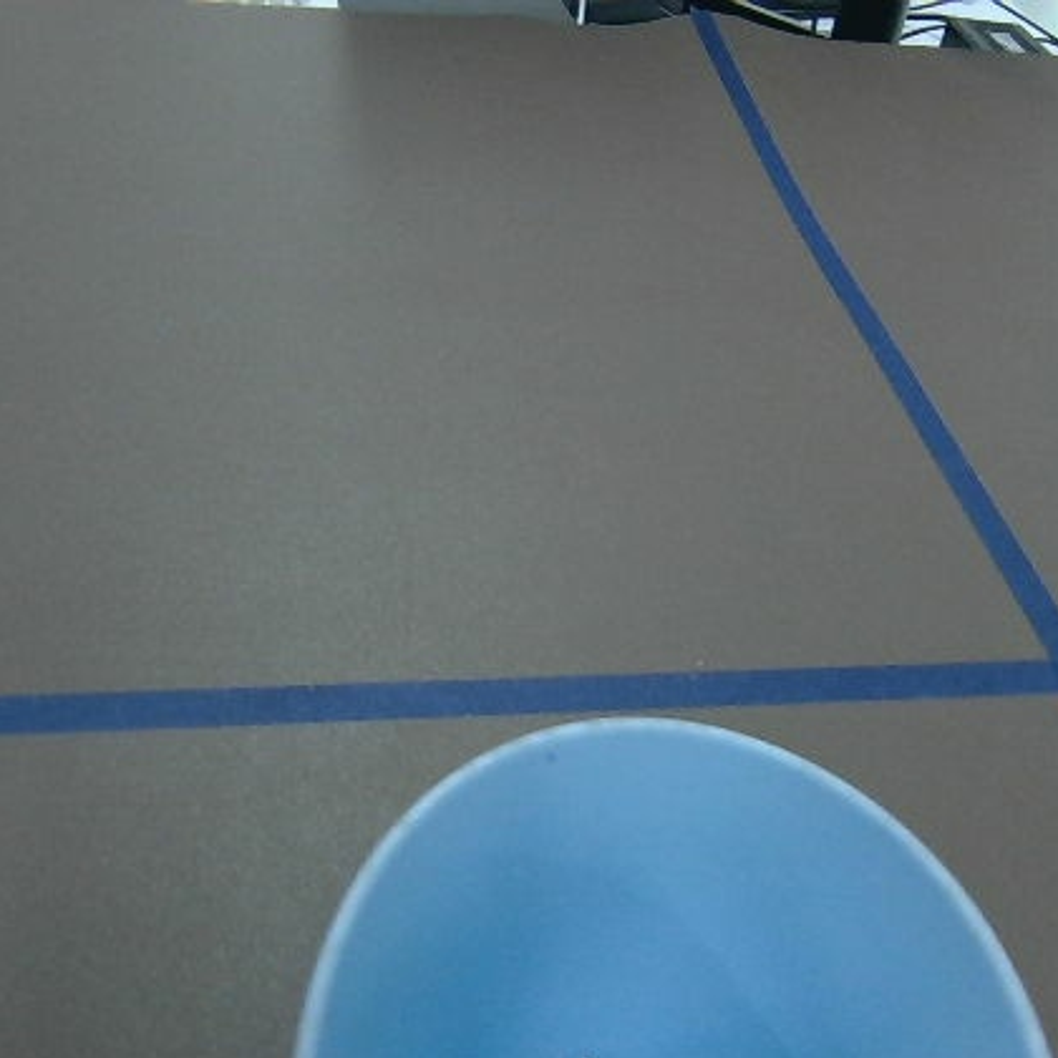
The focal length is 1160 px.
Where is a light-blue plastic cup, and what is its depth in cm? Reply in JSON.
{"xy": [646, 968], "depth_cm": 17.5}
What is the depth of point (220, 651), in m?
0.26
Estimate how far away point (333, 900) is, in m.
0.22
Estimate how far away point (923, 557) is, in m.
0.30
